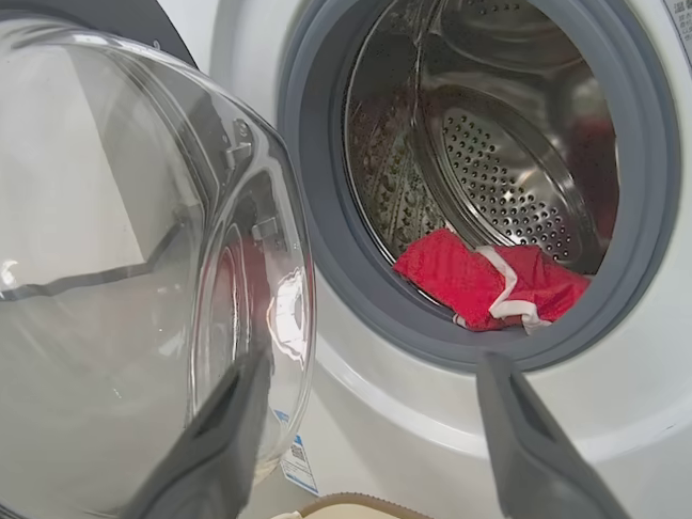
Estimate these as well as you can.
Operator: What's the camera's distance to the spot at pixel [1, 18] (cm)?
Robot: 22.9 centimeters.
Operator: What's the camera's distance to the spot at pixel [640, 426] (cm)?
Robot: 34.3 centimeters.
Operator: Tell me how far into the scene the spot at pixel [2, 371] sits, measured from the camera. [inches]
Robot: 8.1 inches.
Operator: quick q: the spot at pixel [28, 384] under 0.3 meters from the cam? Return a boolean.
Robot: True
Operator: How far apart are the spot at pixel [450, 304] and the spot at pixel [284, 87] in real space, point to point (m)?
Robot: 0.238 meters.
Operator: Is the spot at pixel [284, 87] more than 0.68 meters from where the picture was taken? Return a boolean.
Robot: False
